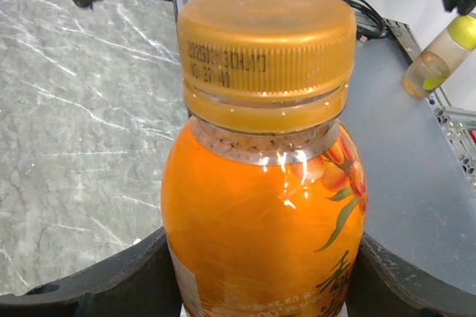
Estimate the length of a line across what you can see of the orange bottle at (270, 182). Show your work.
Physical size ≈ 5.5 cm
Edge pixels: (161, 189), (365, 176)
Apparent size = √((365 − 161)² + (189 − 176)²) = 204 px
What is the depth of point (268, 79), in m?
0.07
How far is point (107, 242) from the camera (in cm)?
36.7
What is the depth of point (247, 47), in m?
0.07
